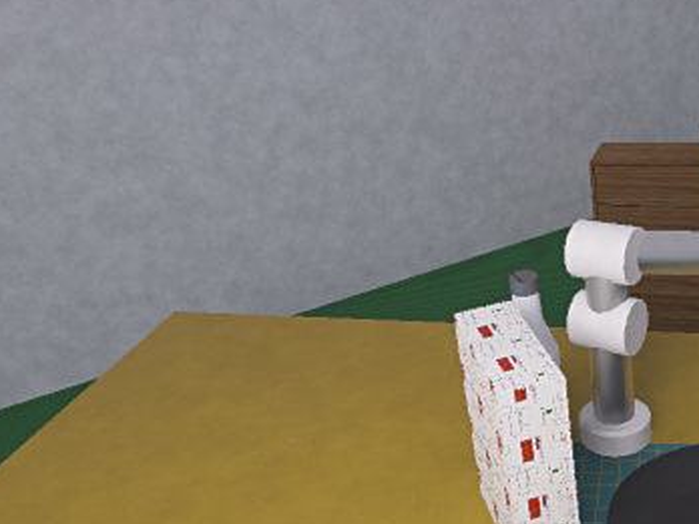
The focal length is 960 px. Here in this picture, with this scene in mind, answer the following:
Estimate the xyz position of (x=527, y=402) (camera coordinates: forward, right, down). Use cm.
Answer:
(82.8, 15.6, 12.4)

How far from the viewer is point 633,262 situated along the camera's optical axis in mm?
982

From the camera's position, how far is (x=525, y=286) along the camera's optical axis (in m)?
1.00

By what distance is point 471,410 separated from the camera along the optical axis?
995 mm

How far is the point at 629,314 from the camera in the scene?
39.11 inches

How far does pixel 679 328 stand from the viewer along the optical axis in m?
2.74

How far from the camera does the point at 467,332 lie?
3.041 ft

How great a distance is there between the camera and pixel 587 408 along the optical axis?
3.614 ft

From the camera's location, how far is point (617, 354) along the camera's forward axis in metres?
1.02

